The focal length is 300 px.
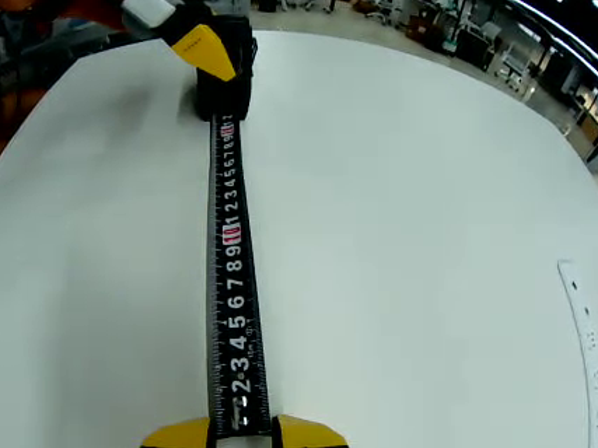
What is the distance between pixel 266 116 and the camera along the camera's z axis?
252 mm

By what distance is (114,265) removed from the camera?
147 mm

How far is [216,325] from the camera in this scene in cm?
12.6

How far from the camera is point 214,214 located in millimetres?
167

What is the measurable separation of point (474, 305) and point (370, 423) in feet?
0.36

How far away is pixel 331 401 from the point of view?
126 mm

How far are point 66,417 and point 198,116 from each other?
245 mm

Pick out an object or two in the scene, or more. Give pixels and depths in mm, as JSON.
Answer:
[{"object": "blade", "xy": [231, 284], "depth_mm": 139}, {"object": "case", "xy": [227, 88], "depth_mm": 214}]

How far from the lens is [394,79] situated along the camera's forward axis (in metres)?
0.37

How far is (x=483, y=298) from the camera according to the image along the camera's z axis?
180mm

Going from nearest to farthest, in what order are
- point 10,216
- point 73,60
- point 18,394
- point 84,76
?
point 18,394, point 10,216, point 84,76, point 73,60

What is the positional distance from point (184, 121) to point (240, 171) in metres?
0.10

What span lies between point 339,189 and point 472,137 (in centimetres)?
24.1

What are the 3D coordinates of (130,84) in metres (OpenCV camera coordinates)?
(-0.180, -0.170, 0.275)

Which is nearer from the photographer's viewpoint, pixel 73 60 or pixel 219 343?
pixel 219 343

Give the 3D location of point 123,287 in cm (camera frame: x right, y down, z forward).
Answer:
(-9.6, 3.3, 14.0)

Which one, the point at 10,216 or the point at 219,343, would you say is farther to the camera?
the point at 10,216

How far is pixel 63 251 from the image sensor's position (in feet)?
0.48
